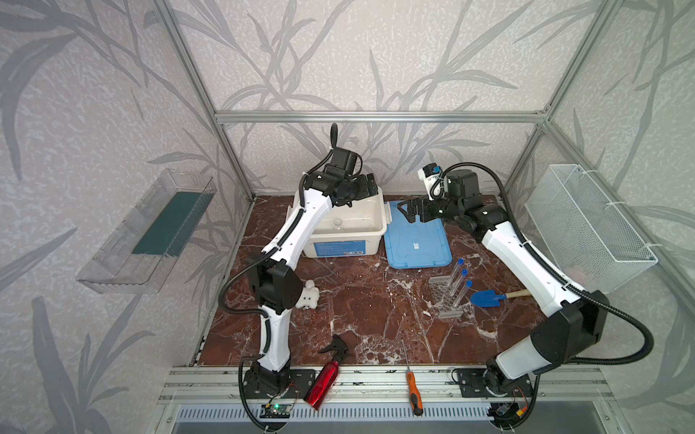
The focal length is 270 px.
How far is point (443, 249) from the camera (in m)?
1.046
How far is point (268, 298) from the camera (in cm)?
54.7
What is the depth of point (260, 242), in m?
1.073
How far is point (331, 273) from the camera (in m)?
0.984
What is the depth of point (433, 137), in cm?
106.5
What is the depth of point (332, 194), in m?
0.608
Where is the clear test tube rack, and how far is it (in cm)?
(442, 300), 91.2 cm
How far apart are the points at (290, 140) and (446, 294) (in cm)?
82.4
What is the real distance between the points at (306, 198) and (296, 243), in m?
0.107
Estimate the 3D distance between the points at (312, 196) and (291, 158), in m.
0.615
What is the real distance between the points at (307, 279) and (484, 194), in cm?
89.6
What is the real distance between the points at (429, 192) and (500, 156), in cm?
63.5
